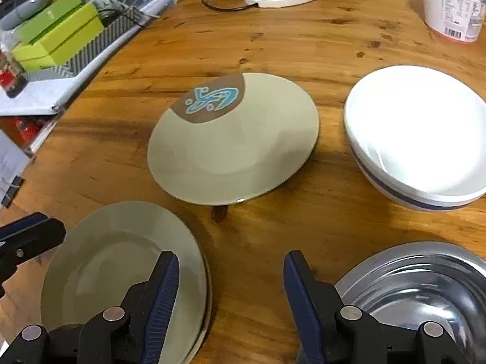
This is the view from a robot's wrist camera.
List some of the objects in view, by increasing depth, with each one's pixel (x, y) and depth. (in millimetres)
beige plate: [236, 138]; 244 mm
green box: [58, 45]; 449 mm

